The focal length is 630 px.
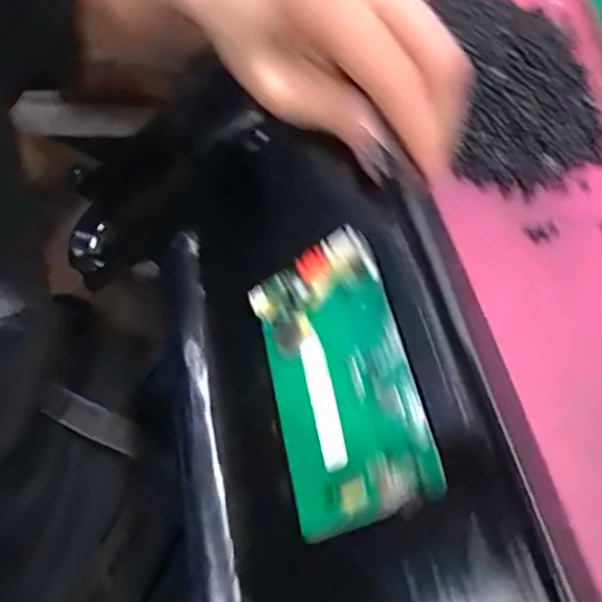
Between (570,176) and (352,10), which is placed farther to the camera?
(570,176)

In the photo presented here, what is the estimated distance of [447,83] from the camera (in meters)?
0.23

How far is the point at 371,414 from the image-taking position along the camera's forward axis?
0.780ft

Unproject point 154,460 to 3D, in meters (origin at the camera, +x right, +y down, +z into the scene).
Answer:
(-0.102, 0.111, 0.439)

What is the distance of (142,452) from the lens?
0.44 meters

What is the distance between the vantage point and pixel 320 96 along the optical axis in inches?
9.69

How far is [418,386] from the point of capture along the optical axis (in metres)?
0.23

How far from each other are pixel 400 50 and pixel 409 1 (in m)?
0.02

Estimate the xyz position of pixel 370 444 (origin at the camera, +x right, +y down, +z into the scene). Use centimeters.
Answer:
(2.5, 5.2, 23.1)

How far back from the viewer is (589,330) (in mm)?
329

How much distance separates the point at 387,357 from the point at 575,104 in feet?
0.80

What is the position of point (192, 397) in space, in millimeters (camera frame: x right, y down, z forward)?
(-50, 44, 290)

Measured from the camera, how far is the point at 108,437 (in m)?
0.43

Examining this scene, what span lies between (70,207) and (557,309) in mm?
294

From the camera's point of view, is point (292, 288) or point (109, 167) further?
point (109, 167)

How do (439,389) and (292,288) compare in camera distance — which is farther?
(292,288)

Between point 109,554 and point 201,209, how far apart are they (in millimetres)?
232

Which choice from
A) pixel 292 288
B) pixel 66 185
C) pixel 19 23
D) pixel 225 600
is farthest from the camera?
pixel 66 185

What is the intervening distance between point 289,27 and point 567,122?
223 mm

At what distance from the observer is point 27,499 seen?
39.6 centimetres

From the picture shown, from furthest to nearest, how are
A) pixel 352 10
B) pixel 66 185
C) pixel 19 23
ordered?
pixel 66 185, pixel 19 23, pixel 352 10

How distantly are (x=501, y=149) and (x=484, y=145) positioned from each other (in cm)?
1.1

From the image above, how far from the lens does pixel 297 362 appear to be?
10.49 inches
